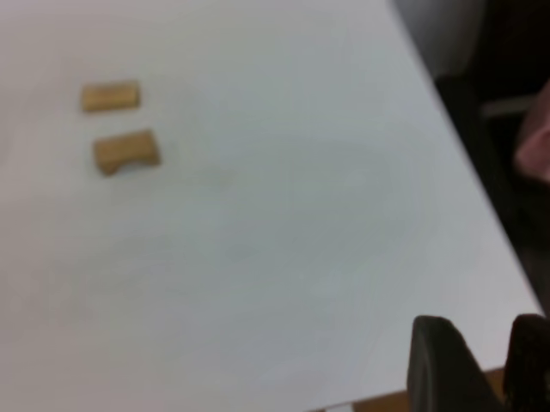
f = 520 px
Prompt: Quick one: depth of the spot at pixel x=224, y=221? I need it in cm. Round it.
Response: 51

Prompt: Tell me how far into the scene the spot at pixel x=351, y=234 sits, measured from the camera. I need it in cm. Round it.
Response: 51

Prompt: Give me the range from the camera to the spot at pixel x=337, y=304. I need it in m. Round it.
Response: 0.48

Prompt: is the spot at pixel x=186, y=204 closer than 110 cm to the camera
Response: Yes.

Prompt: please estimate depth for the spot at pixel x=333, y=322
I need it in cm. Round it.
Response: 47

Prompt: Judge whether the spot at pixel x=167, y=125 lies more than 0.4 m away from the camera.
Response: Yes.

